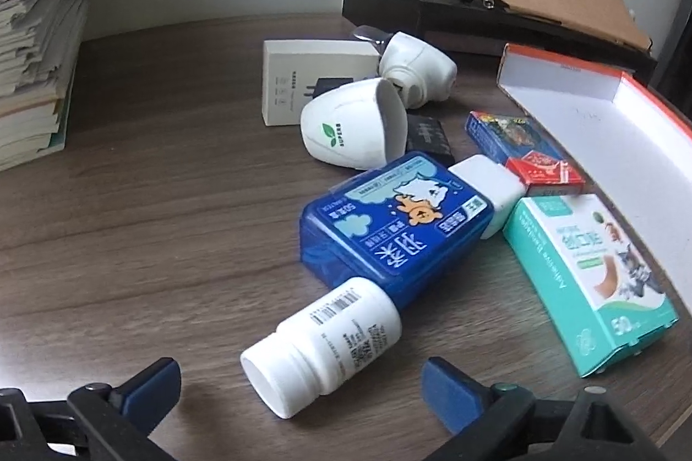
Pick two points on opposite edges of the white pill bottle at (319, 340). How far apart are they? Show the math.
Physical span ≈ 3.0 cm
Endpoints: (299, 310), (346, 380)
Span in pixels = √((346 − 299)² + (380 − 310)²) = 84 px
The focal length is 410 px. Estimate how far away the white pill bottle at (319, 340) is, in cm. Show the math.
Depth = focal length × physical span / span in pixels = 410 × 3.0 / 84 = 14.6 cm
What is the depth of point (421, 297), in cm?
19.1
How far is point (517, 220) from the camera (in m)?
0.20
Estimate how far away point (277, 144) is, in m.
0.26
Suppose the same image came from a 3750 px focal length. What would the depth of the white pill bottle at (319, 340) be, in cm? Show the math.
Depth = focal length × physical span / span in pixels = 3750 × 3.0 / 84 = 133.9 cm
